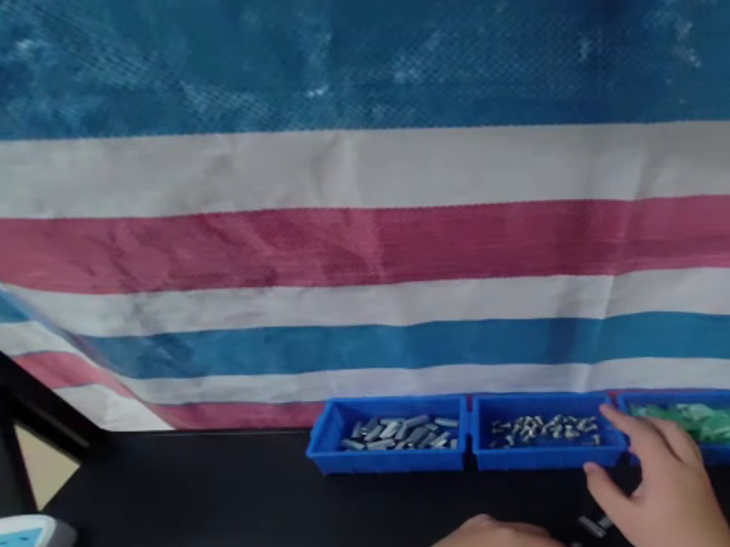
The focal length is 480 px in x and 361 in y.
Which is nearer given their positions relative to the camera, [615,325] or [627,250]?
[627,250]

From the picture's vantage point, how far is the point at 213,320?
0.439 metres

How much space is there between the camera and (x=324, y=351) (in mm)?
457

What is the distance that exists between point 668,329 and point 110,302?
451 mm

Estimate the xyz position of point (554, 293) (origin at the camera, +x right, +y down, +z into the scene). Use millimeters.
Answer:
(149, 14, 370)

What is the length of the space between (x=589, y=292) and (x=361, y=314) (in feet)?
0.617

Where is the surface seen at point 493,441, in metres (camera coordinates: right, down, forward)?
(0.122, 0.219, 0.440)

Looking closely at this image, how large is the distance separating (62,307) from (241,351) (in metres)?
0.126

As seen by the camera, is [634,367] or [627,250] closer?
[627,250]

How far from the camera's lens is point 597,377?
0.430 m

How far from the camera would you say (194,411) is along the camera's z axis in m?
0.559

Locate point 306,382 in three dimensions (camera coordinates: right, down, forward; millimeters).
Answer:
(-59, 139, 489)

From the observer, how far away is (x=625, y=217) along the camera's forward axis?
0.317 m

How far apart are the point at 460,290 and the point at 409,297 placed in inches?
1.64

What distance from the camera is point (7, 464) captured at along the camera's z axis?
1.653 feet

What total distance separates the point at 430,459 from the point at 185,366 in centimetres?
25.4

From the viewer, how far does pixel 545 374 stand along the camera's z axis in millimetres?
435

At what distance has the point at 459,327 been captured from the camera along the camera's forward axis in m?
0.410

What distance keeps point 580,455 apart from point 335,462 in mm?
238

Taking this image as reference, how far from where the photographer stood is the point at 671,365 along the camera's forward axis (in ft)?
1.312
